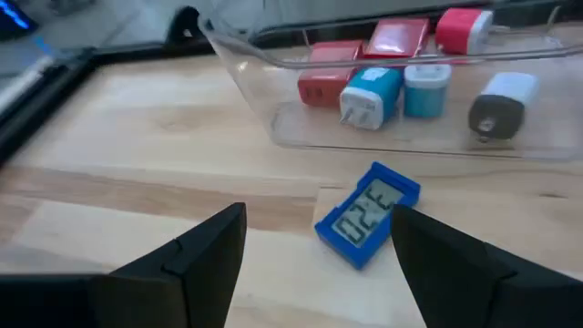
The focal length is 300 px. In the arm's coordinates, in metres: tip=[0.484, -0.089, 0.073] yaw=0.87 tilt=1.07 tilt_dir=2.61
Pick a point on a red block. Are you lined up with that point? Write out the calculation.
Red block: at (399, 35)
Spot straight below the gripper: (353, 284)
Offset right in the image: about 0.068 m
Offset up in the image: about 0.188 m
Image right, in the arm's axes = (cos(yaw), sin(yaw)) = (cos(0.87), sin(0.87)) = (0.645, 0.764)
Image up, in the arm's axes = (-sin(yaw), cos(yaw)) = (-0.764, 0.645)
Move = offset right * image right + offset up * image up = 0.068 * (0.645, 0.764) + 0.188 * (-0.764, 0.645) = (-0.100, 0.173) m
Goal = tip + move = (0.484, -0.089) + (-0.100, 0.173) = (0.384, 0.084) m
Distance to move = sqrt((-0.100)^2 + 0.173^2) = 0.200 m
Lined up (within 0.02 m)? 0.200 >= 0.02, so no
